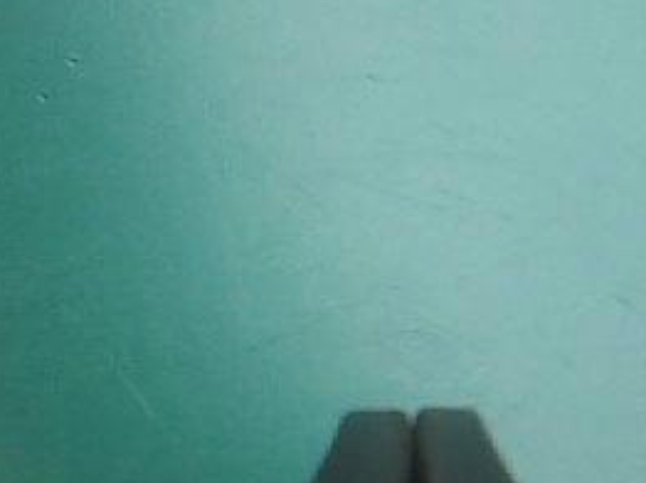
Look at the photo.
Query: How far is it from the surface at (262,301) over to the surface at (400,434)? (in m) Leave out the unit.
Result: 0.245
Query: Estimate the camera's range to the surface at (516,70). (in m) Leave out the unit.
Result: 0.364
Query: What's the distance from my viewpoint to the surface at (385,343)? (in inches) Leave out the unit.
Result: 13.8
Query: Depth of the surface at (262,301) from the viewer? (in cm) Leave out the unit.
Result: 35.4
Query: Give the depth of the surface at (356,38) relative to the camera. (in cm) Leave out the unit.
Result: 36.7
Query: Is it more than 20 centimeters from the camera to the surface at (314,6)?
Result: yes
